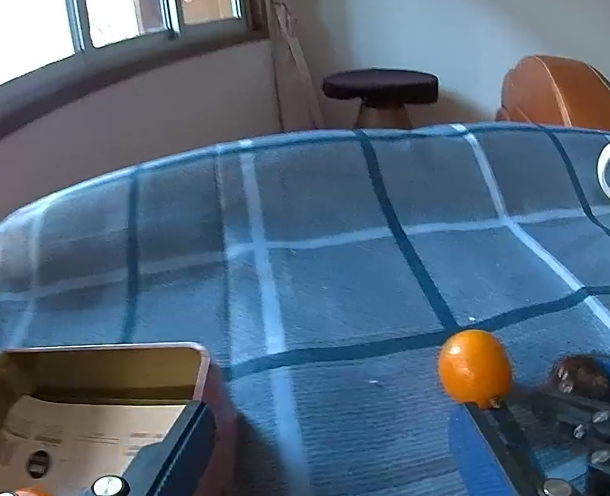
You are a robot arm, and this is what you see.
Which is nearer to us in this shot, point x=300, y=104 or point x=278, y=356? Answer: Point x=278, y=356.
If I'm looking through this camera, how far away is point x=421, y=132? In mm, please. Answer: 357 millimeters.
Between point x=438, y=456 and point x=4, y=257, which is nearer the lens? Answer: Point x=438, y=456.
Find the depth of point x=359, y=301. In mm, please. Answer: 245 millimeters.
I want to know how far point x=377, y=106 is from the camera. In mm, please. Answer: 1961 millimeters.
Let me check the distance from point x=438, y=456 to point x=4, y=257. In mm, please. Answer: 389 millimeters.
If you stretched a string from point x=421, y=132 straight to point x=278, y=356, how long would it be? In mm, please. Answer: 256 millimeters.
